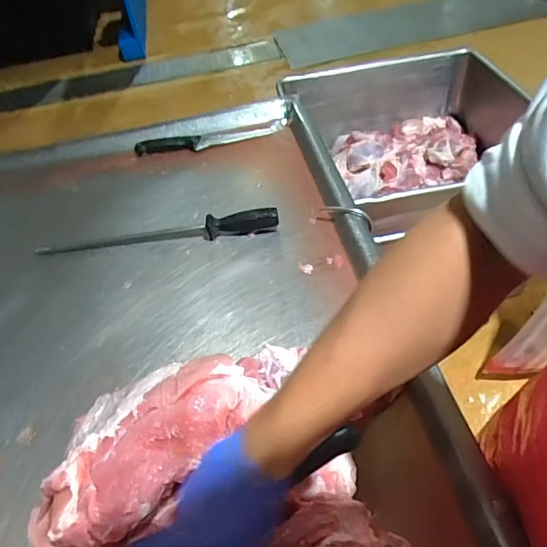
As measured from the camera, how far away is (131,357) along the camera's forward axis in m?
0.62

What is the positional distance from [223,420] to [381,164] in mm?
1137

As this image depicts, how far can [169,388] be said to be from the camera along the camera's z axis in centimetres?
44.1

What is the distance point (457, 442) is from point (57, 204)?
76.8cm

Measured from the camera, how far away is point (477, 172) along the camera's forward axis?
27.5 cm

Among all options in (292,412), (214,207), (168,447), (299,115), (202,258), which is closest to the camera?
(292,412)

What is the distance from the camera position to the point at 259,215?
2.377 ft

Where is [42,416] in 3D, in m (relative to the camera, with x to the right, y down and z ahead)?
(-0.297, 0.183, 0.573)

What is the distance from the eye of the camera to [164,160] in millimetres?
899

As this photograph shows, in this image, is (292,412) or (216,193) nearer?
(292,412)

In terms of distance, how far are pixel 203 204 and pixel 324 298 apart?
1.017 ft

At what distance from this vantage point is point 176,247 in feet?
2.43

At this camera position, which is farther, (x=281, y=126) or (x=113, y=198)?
(x=281, y=126)

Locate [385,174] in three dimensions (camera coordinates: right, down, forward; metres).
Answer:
(0.348, -0.306, 1.384)

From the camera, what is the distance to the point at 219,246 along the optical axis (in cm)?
73.4

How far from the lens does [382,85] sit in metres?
1.39

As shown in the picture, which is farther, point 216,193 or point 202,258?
point 216,193

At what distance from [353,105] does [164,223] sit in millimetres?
893

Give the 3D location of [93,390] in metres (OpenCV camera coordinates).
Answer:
(-0.240, 0.156, 0.593)

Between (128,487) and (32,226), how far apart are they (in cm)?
57.0

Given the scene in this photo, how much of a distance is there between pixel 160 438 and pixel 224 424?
0.218 feet

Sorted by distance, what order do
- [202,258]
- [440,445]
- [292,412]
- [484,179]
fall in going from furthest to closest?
[202,258] > [440,445] > [292,412] > [484,179]

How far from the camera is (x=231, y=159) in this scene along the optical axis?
35.25 inches
